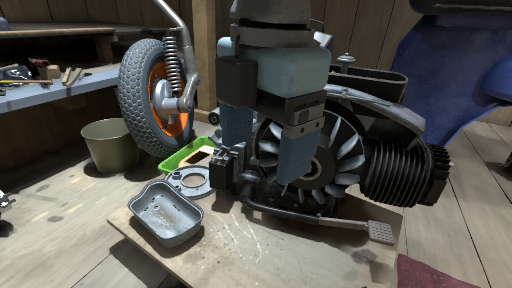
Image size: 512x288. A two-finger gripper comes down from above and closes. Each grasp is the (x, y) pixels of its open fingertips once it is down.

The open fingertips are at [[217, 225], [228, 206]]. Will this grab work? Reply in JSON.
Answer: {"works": false, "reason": "misses"}

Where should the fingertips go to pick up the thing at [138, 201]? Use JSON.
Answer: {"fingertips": [[174, 211], [183, 192]]}

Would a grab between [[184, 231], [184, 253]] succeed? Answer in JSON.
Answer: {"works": true}

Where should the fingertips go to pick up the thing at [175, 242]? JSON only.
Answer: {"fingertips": [[151, 244], [197, 243]]}

